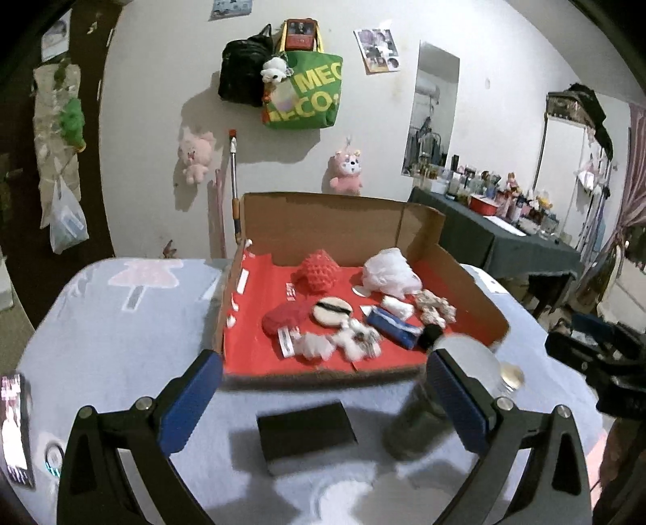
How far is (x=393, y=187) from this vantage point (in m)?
1.296

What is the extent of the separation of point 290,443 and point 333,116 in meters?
1.121

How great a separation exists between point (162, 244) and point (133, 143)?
62.7cm

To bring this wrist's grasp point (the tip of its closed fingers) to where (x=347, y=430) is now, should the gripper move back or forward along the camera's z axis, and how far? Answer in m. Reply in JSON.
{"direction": "forward", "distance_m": 0.025}

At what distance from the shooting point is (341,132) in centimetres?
108.5

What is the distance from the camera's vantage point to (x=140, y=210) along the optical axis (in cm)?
107.7

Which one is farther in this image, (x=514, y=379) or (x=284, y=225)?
(x=284, y=225)

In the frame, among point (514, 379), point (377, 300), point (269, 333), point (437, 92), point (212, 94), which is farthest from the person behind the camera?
point (437, 92)

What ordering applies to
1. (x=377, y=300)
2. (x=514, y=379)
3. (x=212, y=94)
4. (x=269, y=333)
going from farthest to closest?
(x=212, y=94)
(x=377, y=300)
(x=269, y=333)
(x=514, y=379)

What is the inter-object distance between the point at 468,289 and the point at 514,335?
146mm

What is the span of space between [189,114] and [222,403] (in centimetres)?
127.1

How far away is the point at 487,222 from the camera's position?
90.2 cm

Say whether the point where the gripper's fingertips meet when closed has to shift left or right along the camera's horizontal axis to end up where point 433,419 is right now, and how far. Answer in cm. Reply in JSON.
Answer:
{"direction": "right", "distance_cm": 7.9}

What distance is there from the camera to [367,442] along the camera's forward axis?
201 millimetres

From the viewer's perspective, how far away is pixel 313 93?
79.6 cm

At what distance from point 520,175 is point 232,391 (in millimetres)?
2177

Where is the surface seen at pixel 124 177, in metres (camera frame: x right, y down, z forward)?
(-1.099, -0.569, 0.947)

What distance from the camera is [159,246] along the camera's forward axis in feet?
4.005

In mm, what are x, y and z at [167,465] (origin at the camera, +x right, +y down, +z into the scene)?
(-40, 47, 40)

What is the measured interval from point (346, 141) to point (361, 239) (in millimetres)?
921

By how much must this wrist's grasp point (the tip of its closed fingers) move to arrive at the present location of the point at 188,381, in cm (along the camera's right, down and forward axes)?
(-5.1, 0.3, -5.2)

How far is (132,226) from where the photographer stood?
1113mm

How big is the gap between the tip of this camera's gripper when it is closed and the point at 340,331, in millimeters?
178

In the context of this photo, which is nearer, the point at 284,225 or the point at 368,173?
the point at 284,225

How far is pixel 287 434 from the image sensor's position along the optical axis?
0.147 meters

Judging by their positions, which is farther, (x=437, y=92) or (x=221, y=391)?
(x=437, y=92)

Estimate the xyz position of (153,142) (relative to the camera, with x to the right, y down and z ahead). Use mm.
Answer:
(-873, -708, 902)
